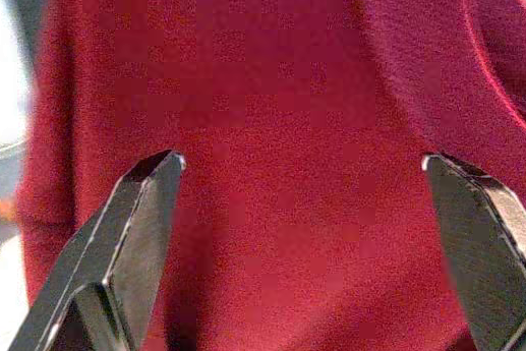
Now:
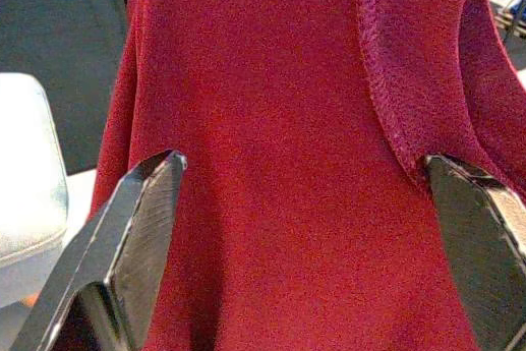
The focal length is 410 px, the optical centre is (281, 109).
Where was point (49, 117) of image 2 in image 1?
[14, 34]
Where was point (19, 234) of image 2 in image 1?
out of view
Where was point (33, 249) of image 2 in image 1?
out of view
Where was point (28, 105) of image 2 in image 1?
out of view
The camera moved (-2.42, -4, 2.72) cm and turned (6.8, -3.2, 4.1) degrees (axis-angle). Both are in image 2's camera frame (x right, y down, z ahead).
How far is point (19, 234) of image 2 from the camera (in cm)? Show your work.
Same point in image 1: out of view, so can't triangulate
Depth ≈ 65.7 cm
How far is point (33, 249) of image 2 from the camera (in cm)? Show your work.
Same point in image 1: out of view, so can't triangulate
Depth ≈ 66.3 cm
